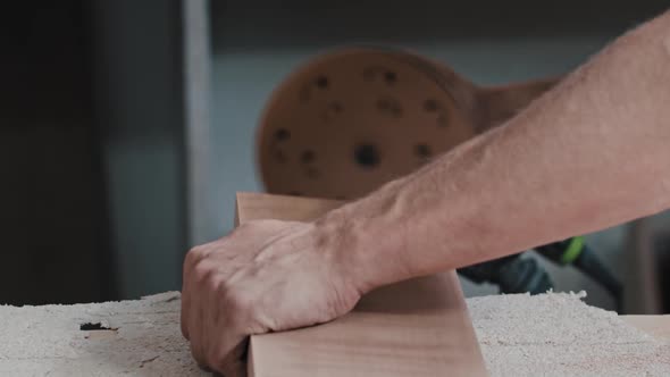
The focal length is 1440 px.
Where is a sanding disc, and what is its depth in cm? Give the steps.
Position in the image: (359, 122)
Opposite edges: (259, 151), (470, 88)
Apparent size = √((470 - 259)² + (151 - 88)²) = 220 px
Physical size ≈ 14.7 cm
Depth = focal length × physical size / apparent size = 1440 × 14.7 / 220 = 96.2 cm
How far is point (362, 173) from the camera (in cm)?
98.2
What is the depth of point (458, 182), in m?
0.576
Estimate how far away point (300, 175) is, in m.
0.988
